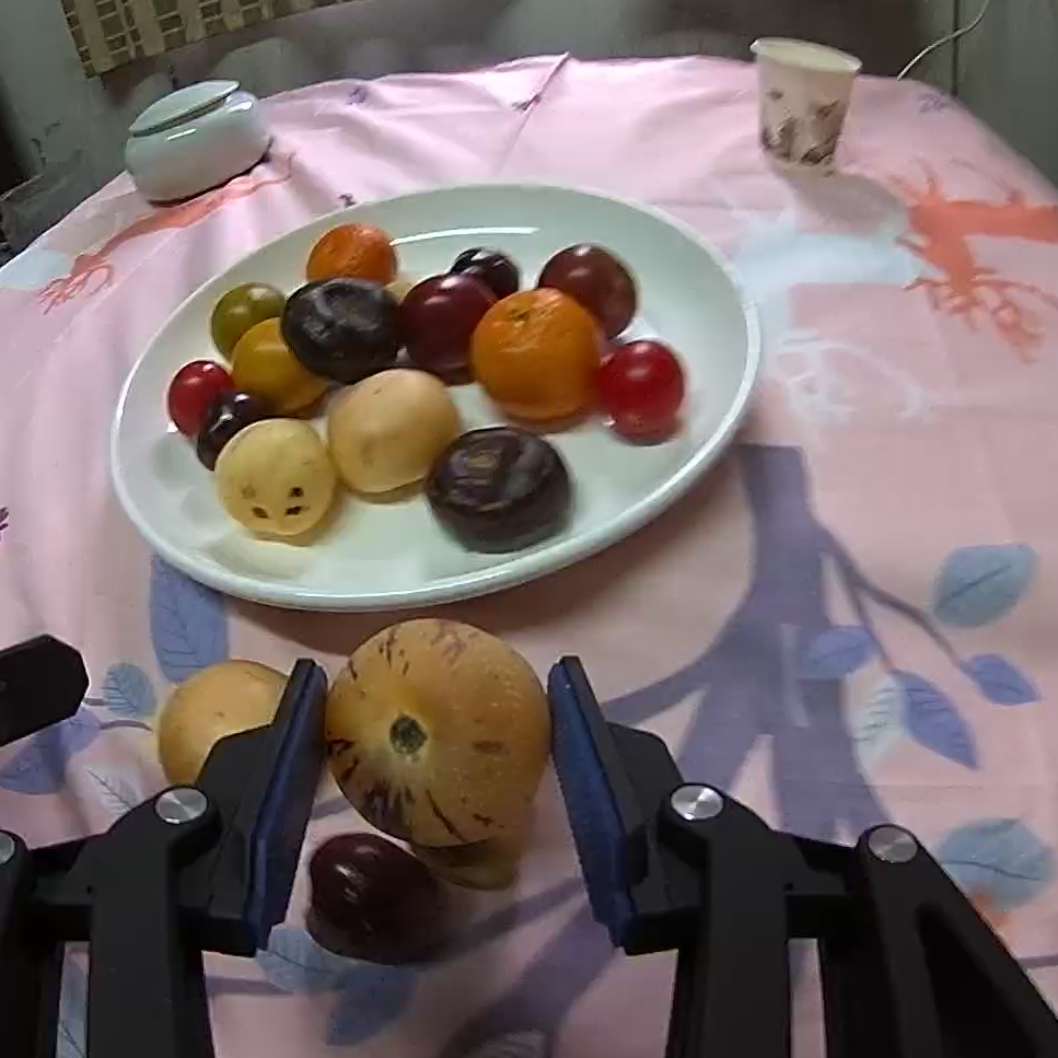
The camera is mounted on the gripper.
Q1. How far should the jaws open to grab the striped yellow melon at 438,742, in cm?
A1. 4.2 cm

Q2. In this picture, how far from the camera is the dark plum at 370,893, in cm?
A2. 13.0 cm

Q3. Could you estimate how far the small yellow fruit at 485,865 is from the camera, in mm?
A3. 142 mm

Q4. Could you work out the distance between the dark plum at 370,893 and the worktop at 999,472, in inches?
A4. 9.5 in

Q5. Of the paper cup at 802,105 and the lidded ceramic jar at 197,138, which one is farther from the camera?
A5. The lidded ceramic jar

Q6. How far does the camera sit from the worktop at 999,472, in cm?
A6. 17.9 cm

